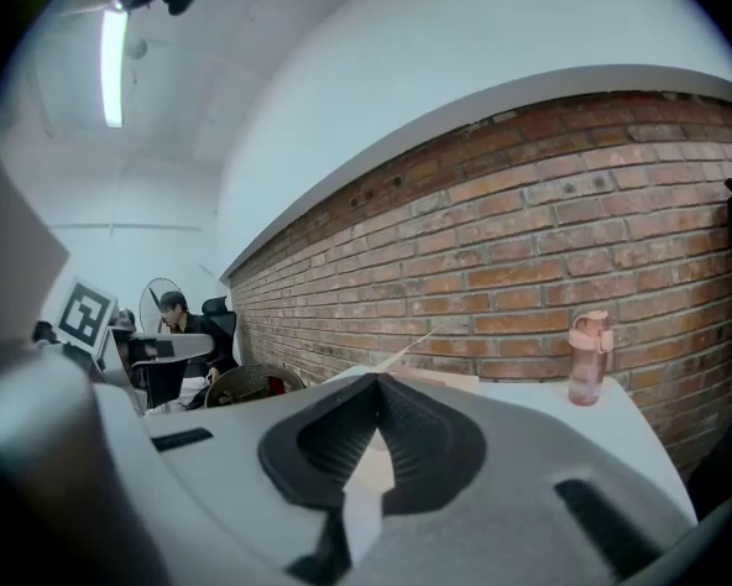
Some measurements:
How do the folder at column 446, row 381 and the surface at column 396, row 308 compare, which is closer to the camera? Return JSON.
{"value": "folder at column 446, row 381"}
How far is the surface at column 454, row 169 away from the folder at column 446, row 381, in cm? Return JSON.
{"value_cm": 55.2}
checking depth order, the surface at column 382, row 252 or the surface at column 454, row 169 nearer the camera? Return JSON.
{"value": "surface at column 454, row 169"}
